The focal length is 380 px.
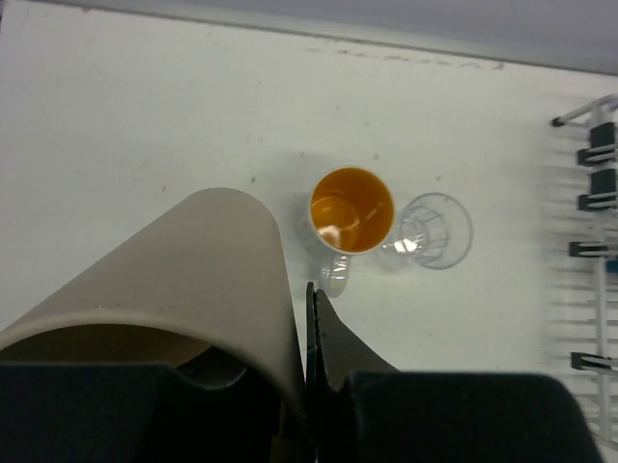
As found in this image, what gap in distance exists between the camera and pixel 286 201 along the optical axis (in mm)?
472

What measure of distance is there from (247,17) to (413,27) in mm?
227

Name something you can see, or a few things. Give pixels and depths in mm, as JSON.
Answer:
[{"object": "beige cup", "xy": [193, 280], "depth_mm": 93}]

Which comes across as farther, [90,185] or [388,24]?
[388,24]

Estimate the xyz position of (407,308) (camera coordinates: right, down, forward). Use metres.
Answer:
(0.118, 0.095, 0.483)

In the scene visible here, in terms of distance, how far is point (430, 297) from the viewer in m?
0.489

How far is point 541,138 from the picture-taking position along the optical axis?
53.4 cm

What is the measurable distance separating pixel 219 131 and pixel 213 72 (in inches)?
3.04

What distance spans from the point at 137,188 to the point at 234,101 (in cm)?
15.9

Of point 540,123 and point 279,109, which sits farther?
point 540,123

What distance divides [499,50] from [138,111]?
0.502 m

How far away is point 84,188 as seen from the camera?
0.437 metres

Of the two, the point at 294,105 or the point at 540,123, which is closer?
the point at 294,105

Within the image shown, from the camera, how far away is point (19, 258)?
421mm

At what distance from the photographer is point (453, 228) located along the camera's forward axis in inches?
19.77

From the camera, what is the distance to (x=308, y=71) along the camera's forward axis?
1.613 ft

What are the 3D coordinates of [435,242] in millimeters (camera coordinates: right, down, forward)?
(158, 11, 496)

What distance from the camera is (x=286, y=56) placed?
48.9 cm
